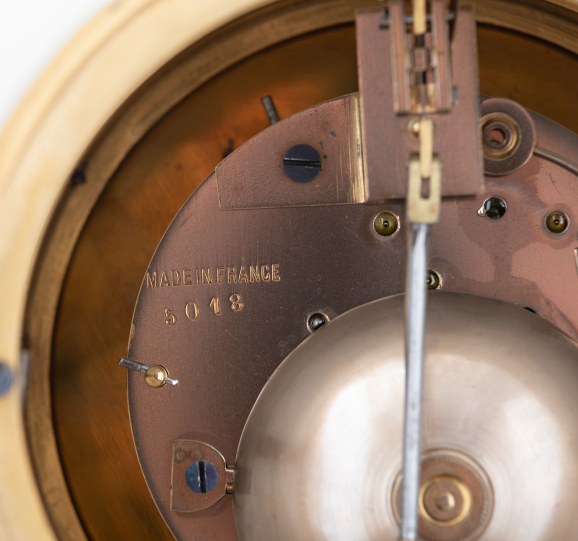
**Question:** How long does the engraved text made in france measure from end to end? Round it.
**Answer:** Around 2 cm

